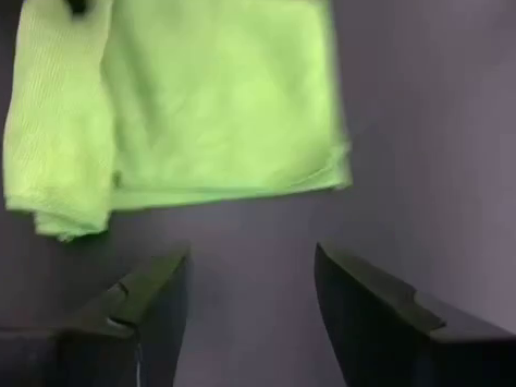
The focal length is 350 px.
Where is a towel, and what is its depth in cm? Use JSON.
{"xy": [188, 104], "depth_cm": 21.8}
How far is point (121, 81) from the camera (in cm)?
21.1
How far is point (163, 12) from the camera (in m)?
0.219
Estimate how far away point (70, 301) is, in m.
0.194
